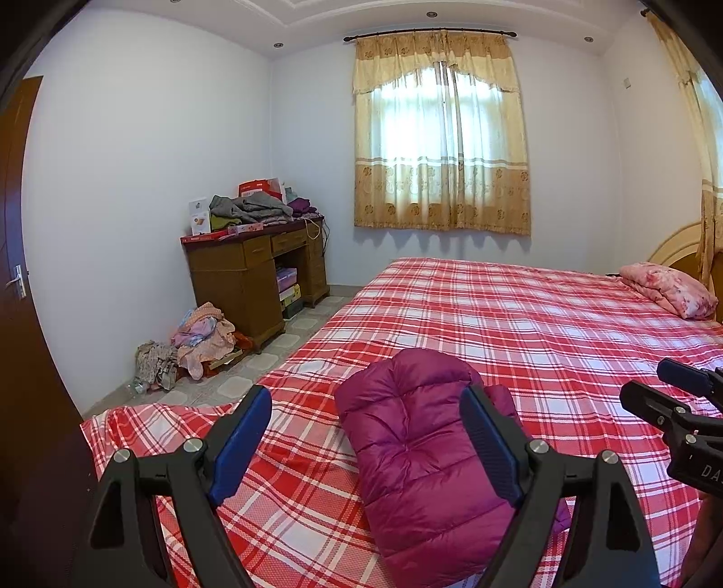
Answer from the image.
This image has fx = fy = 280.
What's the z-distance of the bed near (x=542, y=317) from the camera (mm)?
That's 727 millimetres.
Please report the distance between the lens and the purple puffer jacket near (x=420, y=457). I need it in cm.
It's about 26.4 centimetres away.
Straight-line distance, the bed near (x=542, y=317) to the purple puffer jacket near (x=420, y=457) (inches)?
Around 27.1 inches.
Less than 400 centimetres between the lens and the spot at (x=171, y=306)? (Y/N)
Y
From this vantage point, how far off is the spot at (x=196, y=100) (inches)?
The camera is 53.9 inches from the spot at (x=196, y=100).
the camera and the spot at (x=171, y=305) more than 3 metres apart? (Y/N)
N
